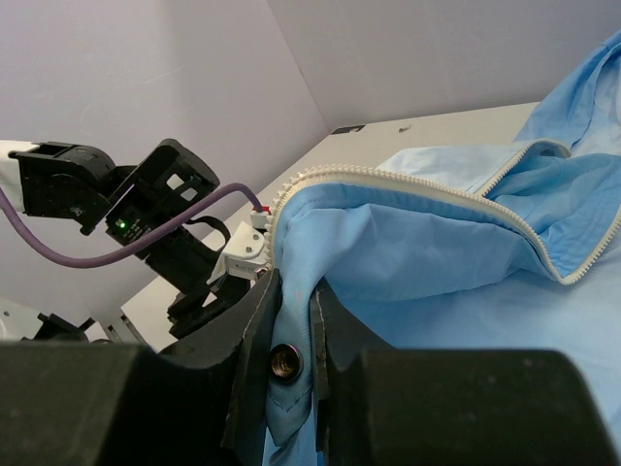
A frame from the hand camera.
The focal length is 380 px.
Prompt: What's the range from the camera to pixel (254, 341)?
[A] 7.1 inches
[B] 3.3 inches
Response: B

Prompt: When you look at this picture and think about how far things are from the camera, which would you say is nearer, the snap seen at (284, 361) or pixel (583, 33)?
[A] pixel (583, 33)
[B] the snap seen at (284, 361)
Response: B

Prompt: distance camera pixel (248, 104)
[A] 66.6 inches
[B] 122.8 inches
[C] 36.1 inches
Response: C

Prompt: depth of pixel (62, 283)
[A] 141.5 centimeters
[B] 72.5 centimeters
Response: B

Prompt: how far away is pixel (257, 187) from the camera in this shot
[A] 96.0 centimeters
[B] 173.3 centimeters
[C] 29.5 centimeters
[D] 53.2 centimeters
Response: A

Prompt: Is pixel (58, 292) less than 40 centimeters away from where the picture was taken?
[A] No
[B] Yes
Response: A

